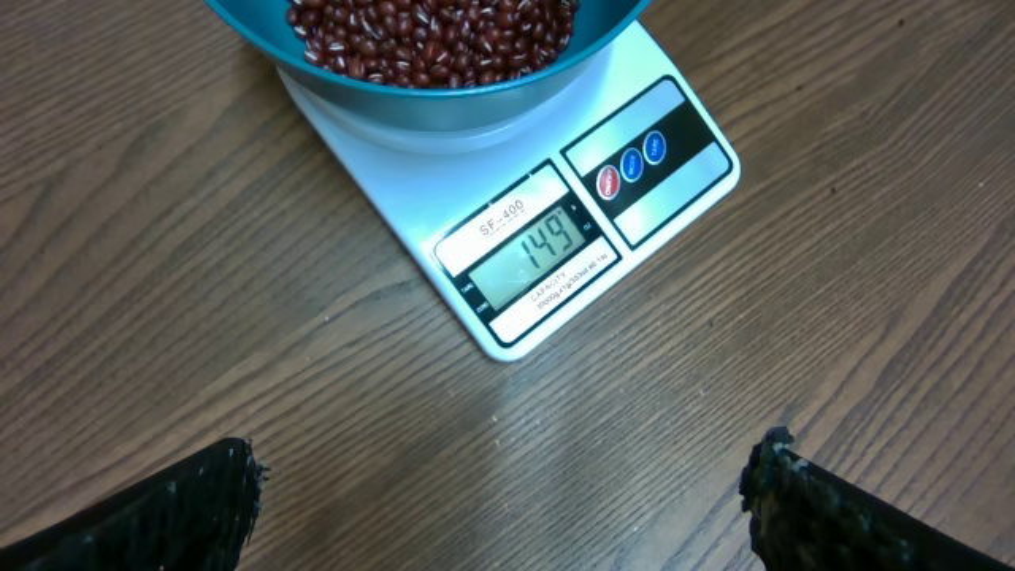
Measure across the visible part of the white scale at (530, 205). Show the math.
Physical span: about 15.1 cm
Edge pixels: (390, 225), (646, 32)
Span in the image = sqrt((646 - 390)^2 + (225 - 32)^2) = 321 px
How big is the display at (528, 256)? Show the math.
Physical span: about 5.2 cm
Edge pixels: (480, 293), (573, 223)
Span in the image = sqrt((573 - 480)^2 + (293 - 223)^2) = 116 px
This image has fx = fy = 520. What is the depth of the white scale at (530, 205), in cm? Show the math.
Depth = focal length * physical span / span in the image = 520 * 15.1 / 321 = 24.5 cm
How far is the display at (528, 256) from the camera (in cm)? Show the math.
Depth = focal length * physical span / span in the image = 520 * 5.2 / 116 = 23.3 cm
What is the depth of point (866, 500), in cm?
7.1
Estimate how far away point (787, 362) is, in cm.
24.8
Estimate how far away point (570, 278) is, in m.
0.228
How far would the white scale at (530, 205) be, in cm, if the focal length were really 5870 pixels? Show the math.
Depth = focal length * physical span / span in the image = 5870 * 15.1 / 321 = 276.1 cm
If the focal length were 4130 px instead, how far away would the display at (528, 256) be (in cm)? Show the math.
Depth = focal length * physical span / span in the image = 4130 * 5.2 / 116 = 185.1 cm
